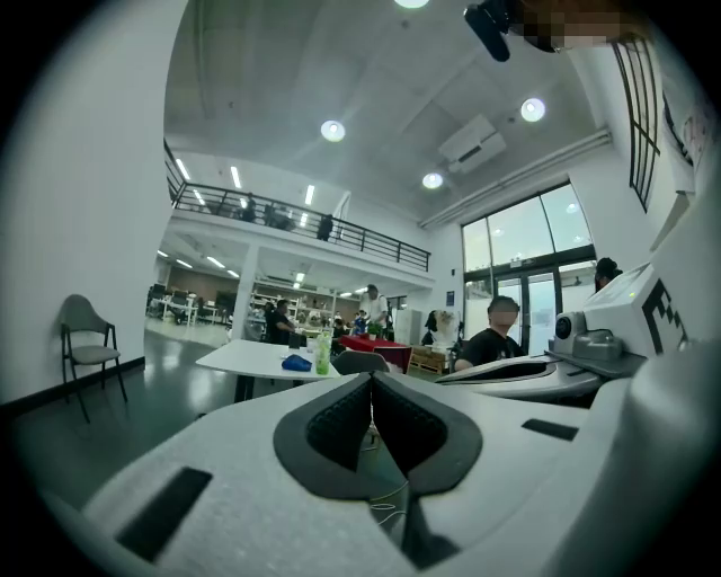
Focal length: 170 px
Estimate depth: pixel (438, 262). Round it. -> 18ft
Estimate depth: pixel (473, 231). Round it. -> 16ft
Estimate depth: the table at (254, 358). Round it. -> 3ft
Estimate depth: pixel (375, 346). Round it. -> 7ft
